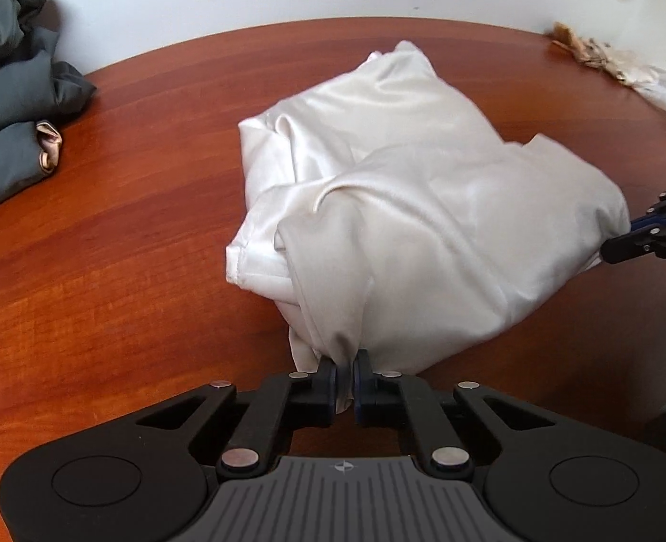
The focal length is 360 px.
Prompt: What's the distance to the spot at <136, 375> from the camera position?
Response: About 201 mm.

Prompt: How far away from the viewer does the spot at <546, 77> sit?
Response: About 484 mm.

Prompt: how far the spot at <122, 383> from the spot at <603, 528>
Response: About 247 mm.

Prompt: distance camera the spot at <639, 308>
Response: About 246 mm.

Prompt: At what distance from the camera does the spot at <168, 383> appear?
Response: About 201 mm.

